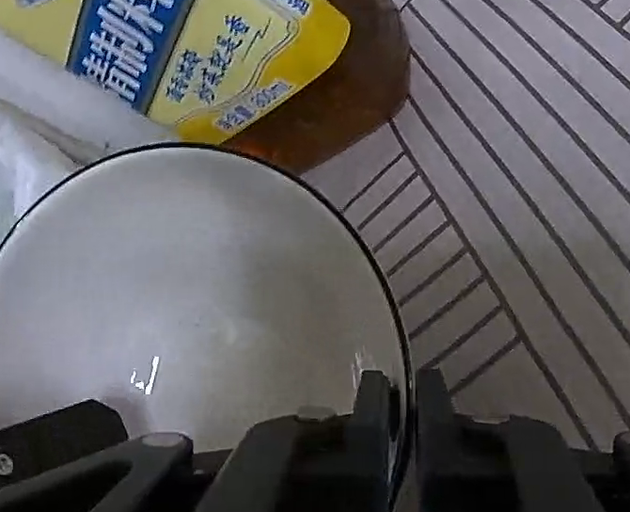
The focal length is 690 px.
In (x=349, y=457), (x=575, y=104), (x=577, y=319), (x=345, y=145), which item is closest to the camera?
(x=349, y=457)

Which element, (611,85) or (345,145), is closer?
(611,85)

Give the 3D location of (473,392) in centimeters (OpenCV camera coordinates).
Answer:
(3.8, 3.4, 16.6)

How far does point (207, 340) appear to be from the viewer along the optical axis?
0.599ft

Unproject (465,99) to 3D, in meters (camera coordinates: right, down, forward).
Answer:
(0.045, -0.047, 0.204)

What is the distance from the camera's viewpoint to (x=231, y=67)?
0.655 feet

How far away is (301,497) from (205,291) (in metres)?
0.10

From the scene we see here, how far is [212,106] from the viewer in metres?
0.21

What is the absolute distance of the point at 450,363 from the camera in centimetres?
17.4

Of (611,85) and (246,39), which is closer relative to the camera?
(611,85)

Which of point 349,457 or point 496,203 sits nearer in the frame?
point 349,457

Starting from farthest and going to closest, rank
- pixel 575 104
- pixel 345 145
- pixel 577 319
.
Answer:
pixel 345 145, pixel 575 104, pixel 577 319

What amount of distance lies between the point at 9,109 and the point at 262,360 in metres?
0.16

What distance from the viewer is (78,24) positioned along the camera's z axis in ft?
0.60

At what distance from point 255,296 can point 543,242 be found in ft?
0.24

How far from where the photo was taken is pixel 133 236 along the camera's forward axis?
174 mm

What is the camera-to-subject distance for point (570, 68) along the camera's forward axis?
180 mm

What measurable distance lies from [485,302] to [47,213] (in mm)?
113

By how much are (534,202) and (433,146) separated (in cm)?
4.3

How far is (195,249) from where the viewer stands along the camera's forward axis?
0.18m

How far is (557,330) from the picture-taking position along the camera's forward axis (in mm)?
157

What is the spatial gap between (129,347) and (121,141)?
0.14 metres

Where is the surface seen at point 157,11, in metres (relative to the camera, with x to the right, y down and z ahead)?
(-0.044, -0.066, 0.181)
